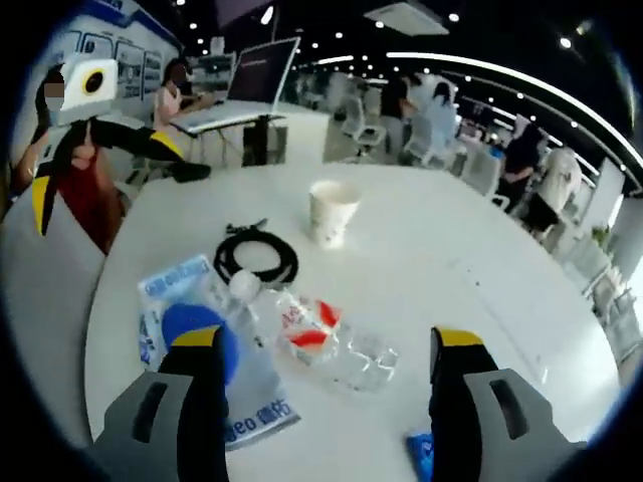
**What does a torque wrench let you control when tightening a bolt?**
How much turning force is applied

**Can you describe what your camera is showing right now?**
Two gripper fingers with yellow tips reach over a white table holding a clear bottle, a paper cup, a coiled black cable and a blue-printed packet, with people and office chairs in the background.

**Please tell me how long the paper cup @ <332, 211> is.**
Roughly 10.2 cm.

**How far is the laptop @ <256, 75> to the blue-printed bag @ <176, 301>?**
Roughly 65.9 cm.

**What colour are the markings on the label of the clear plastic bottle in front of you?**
Red and white

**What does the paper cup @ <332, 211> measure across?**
Roughly 6.0 cm.

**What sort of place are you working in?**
An open indoor office or showroom

